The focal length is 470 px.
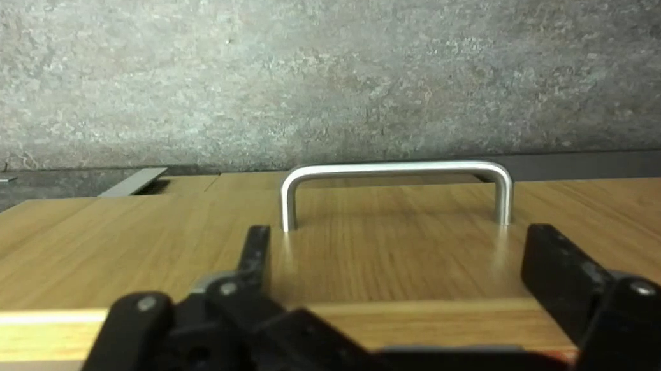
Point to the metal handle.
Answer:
(396, 168)

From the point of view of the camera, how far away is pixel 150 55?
3.068ft

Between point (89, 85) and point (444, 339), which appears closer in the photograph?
point (444, 339)

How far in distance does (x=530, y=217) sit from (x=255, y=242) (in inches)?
5.84

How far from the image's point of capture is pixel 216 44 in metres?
0.930

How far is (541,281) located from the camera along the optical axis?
15.1 cm

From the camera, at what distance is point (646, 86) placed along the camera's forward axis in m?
0.957

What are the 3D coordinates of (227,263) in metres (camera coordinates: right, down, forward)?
(-0.042, 0.032, 0.190)

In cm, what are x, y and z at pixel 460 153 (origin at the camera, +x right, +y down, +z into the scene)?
(26.6, -6.7, 98.1)

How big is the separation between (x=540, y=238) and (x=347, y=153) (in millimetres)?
832

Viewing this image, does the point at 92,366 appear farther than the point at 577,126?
No

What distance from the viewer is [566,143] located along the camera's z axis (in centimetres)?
98.2

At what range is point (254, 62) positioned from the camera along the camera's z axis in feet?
3.075

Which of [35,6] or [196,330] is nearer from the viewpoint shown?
[196,330]

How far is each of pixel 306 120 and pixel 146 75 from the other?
0.344m

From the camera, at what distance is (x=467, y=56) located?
0.936m

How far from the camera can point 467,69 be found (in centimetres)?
94.2

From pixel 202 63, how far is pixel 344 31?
29.4 cm
